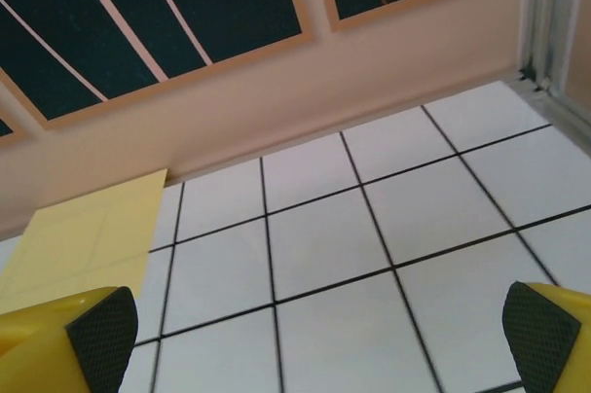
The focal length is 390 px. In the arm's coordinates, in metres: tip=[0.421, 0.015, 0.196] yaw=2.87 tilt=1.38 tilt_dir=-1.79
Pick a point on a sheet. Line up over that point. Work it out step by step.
Sheet: at (88, 242)
Going straight down, the gripper lands: below the image
Error right in the image: about -0.318 m
Error up in the image: about 0.237 m
Image right, in the arm's axes = (cos(yaw), sin(yaw)) = (cos(2.87), sin(2.87)) = (-0.963, 0.268)
Image up, in the arm's axes = (-sin(yaw), cos(yaw)) = (-0.268, -0.963)
Move = error right * image right + error up * image up = -0.318 * (-0.963, 0.268) + 0.237 * (-0.268, -0.963) = (0.243, -0.313) m
Target = tip + move = (0.421, 0.015) + (0.243, -0.313) = (0.664, -0.298) m
Distance to move = sqrt(0.243^2 + (-0.313)^2) = 0.396 m
Lined up already (within 0.02 m)? 0.396 >= 0.02, so no
